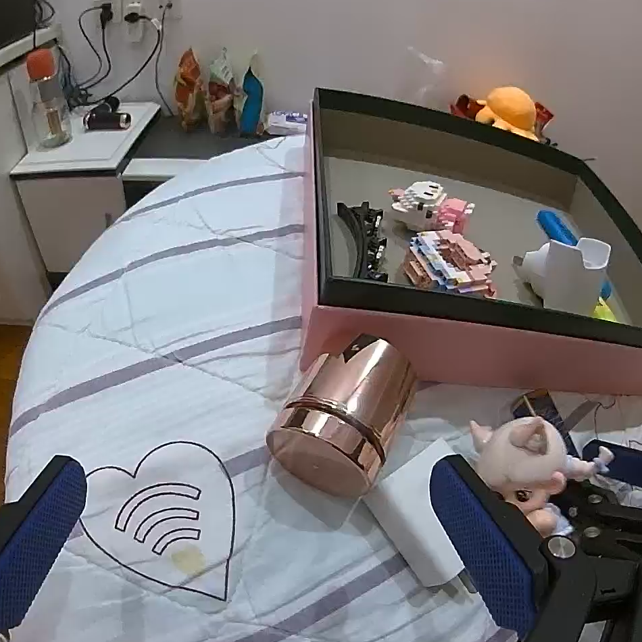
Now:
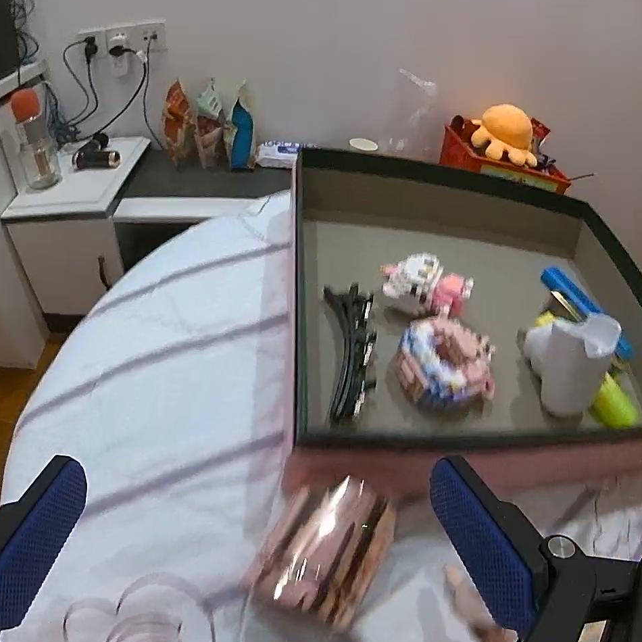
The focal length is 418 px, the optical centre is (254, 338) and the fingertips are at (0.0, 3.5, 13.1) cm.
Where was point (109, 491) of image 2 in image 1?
[131, 363]
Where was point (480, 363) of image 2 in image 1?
[482, 268]
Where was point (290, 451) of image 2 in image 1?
[310, 320]
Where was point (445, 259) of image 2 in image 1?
[449, 189]
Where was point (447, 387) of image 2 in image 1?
[453, 281]
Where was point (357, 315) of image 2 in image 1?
[368, 226]
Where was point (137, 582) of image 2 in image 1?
[156, 448]
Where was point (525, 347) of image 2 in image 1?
[522, 269]
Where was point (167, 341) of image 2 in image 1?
[193, 240]
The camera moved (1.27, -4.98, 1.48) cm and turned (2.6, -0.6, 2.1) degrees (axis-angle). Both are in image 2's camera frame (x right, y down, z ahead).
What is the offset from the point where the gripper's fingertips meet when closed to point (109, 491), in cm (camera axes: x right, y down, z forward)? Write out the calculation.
Same point in image 1: (131, 363)
Lens distortion: too large to triangulate
Depth ≈ 18.0 cm
Right of the camera ≈ -6.9 cm
Down from the camera ≈ 7.2 cm
Offset = (right, down, depth) − fingertips = (-6.9, 7.2, 18.0) − (0.0, 3.5, 13.1) = (-6.9, 3.7, 4.9) cm
Between the fingers? no
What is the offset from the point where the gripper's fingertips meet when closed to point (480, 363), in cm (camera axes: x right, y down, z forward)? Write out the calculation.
Same point in image 1: (482, 268)
Lens distortion: too large to triangulate
Depth ≈ 20.2 cm
Right of the camera ≈ 12.2 cm
Down from the camera ≈ 1.4 cm
Offset = (right, down, depth) − fingertips = (12.2, 1.4, 20.2) − (0.0, 3.5, 13.1) = (12.2, -2.1, 7.1) cm
Between the fingers? no
